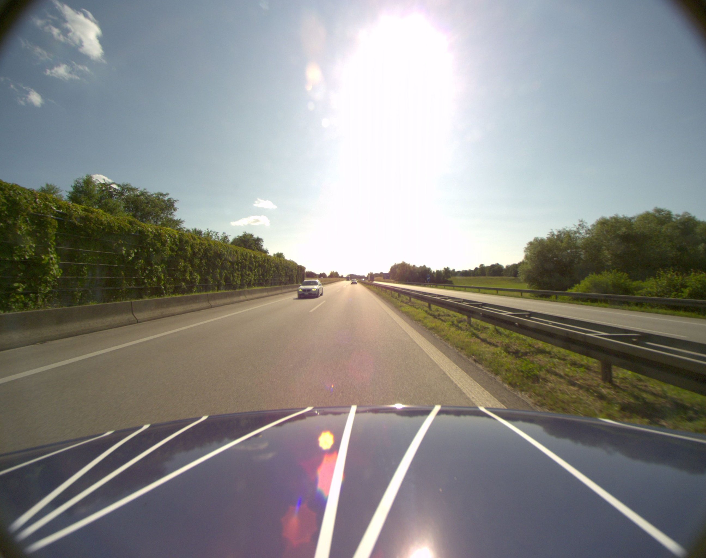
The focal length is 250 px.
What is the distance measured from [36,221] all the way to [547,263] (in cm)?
4904

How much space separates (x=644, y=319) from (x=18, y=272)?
23.1 meters

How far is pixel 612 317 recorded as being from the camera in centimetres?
1118

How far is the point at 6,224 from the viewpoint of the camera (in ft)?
23.9

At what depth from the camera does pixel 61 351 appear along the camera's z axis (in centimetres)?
638

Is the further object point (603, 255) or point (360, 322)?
point (603, 255)

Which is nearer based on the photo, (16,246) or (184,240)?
(16,246)

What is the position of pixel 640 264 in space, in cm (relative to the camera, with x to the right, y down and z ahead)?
(3900, -236, 3381)

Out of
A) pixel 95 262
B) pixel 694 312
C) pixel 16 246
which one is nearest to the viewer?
pixel 16 246

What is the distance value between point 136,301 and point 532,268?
47.3 m

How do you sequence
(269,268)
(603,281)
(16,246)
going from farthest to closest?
(269,268), (603,281), (16,246)

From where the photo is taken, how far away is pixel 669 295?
47.1 ft

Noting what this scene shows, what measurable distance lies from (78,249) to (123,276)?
6.82 feet

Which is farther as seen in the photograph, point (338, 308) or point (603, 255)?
point (603, 255)

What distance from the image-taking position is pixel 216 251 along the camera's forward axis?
18.1m

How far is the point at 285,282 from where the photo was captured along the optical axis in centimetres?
3708

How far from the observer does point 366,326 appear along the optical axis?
28.3 ft

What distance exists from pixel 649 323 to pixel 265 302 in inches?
788

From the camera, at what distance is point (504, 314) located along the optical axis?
11438mm

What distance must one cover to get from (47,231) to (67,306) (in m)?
2.77

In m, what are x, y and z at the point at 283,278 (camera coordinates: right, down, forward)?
(-10.32, -0.55, 35.99)

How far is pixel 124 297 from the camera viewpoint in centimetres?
1134

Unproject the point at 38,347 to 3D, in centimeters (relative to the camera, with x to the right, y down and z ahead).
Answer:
(-843, 176, 662)
